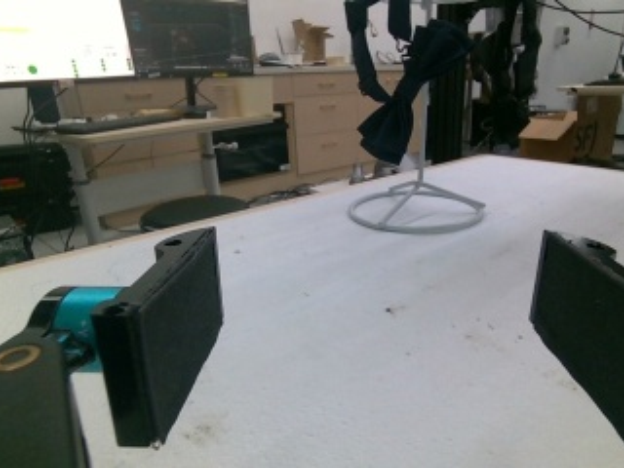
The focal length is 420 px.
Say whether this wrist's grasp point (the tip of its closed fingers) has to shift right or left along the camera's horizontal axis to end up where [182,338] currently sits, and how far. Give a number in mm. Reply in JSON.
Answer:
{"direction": "left", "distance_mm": 40}

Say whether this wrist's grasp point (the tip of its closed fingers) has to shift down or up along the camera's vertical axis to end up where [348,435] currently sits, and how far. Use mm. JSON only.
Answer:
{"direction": "down", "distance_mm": 73}

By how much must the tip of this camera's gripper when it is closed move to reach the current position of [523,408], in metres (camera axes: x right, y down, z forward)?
(0.071, 0.067, 0.059)

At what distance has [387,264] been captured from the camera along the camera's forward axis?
313 millimetres

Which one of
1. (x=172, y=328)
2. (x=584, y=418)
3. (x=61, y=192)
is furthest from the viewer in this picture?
(x=61, y=192)

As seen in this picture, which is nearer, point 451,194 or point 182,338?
point 182,338

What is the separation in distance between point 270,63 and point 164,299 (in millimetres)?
3061

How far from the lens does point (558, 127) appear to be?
2.059m

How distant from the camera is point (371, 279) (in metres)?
0.291

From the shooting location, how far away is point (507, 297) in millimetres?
257

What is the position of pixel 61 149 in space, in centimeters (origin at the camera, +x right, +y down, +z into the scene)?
(-135.2, -46.0, 234.3)

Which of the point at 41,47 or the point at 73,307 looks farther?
the point at 41,47

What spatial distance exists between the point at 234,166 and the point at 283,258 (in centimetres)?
258.6

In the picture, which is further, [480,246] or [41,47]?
[41,47]

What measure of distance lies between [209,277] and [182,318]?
0.015 m

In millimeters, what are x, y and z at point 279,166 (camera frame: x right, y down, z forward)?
(-223, -476, 3007)

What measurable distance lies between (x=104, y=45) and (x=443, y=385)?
69.28 inches

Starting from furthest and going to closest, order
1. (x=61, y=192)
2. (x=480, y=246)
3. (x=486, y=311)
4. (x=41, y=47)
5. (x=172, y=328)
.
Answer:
(x=61, y=192), (x=41, y=47), (x=480, y=246), (x=486, y=311), (x=172, y=328)

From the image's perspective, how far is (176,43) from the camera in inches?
69.45

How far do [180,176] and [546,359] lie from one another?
1.925m

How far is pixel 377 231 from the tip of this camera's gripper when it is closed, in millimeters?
272

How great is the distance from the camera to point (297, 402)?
184mm

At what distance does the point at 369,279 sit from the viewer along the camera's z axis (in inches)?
11.48

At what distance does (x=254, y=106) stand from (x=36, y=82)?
28.43 inches

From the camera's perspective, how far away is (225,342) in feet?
0.760

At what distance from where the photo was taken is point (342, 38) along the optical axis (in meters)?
3.271

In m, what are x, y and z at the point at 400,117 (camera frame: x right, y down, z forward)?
(0.070, -0.092, 0.330)
